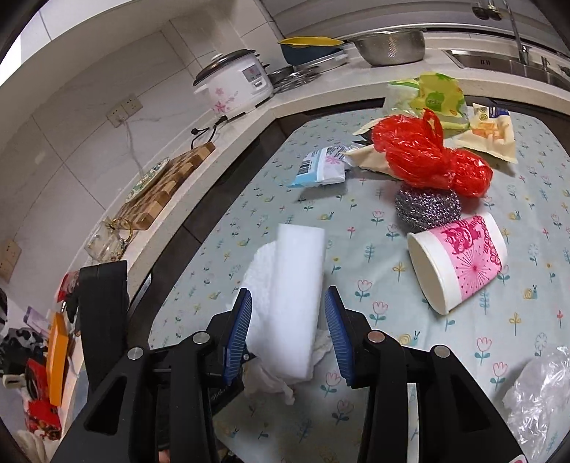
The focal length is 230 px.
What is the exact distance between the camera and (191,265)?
39.3 centimetres

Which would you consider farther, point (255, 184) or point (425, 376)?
point (255, 184)

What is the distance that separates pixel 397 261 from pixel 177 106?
1168mm

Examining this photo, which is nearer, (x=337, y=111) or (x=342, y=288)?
(x=342, y=288)

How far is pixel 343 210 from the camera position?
0.301 meters

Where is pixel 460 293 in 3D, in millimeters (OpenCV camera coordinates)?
(134, 46, 131)

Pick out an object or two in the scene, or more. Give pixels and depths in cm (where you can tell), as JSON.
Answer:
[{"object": "pink paper cup", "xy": [467, 263], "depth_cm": 13.4}, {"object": "towel", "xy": [260, 271]}, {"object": "block", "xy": [298, 271]}, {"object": "steel scourer", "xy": [426, 207], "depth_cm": 19.2}, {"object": "red plastic bag", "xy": [426, 157], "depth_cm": 17.5}]

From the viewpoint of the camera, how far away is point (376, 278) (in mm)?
213

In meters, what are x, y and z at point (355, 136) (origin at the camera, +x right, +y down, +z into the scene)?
(0.145, -0.197, 0.425)

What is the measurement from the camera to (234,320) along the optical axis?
88 mm

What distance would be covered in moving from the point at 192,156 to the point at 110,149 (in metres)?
0.555

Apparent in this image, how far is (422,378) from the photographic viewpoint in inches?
2.29

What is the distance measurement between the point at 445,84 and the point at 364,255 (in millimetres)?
314

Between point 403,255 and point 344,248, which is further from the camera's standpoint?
point 344,248

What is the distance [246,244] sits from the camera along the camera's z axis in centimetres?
35.3

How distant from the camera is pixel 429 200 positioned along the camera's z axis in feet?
0.634

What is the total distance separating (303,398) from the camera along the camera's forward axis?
0.538 ft

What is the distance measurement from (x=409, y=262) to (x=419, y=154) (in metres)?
0.108
